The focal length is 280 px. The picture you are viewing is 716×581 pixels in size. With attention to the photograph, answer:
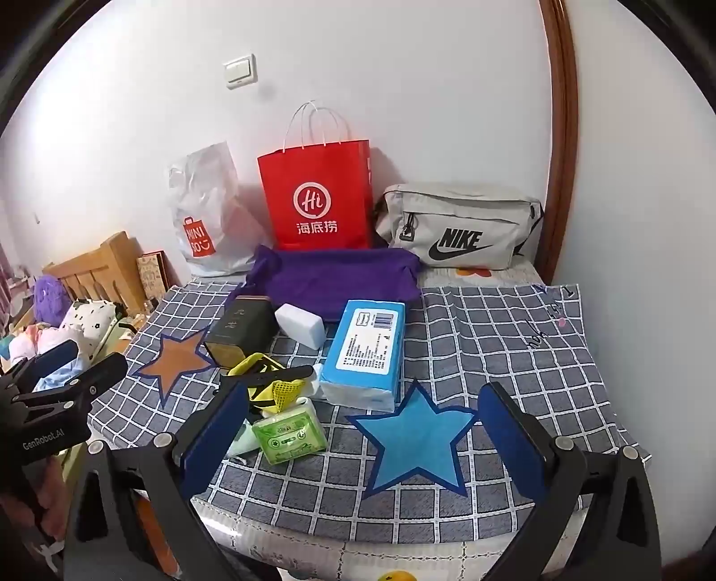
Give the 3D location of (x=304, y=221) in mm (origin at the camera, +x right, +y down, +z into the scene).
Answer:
(-136, -187, 597)

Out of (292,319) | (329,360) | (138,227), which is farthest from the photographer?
(138,227)

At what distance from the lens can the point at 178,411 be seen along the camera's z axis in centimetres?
33.1

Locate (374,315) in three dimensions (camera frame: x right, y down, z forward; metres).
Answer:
(0.015, 0.017, 0.396)

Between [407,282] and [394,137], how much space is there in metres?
0.359

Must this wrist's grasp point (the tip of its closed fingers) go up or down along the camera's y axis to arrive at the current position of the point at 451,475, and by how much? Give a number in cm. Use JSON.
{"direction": "down", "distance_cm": 15.3}

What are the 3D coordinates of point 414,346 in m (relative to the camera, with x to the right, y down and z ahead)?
(0.078, 0.065, 0.421)

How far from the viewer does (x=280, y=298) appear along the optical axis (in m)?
0.540

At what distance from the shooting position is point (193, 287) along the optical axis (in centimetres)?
60.5

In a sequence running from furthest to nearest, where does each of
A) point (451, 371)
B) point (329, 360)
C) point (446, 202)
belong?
1. point (446, 202)
2. point (451, 371)
3. point (329, 360)

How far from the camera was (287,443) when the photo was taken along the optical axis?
10.69 inches

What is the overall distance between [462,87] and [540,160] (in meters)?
0.273

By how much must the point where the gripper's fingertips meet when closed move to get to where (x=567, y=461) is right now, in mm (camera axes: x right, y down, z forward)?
(58, 9, -76)

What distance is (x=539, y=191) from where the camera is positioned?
0.584 meters

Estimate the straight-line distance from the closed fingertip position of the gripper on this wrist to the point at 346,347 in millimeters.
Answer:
226

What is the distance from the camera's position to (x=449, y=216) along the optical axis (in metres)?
0.538

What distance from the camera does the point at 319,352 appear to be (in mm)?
427

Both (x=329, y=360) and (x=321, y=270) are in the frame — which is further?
(x=321, y=270)

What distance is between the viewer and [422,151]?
58.0 centimetres

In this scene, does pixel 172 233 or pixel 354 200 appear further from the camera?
pixel 172 233

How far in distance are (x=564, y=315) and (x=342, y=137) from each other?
24.78 inches

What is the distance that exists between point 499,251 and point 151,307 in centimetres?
111.3

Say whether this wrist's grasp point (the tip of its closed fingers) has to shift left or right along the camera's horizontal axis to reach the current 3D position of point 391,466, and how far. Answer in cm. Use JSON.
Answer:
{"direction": "right", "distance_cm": 3.0}

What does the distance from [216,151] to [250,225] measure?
7.94 inches

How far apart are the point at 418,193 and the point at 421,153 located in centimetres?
14.0

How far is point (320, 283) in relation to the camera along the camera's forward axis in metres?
0.576

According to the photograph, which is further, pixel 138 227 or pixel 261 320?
pixel 138 227
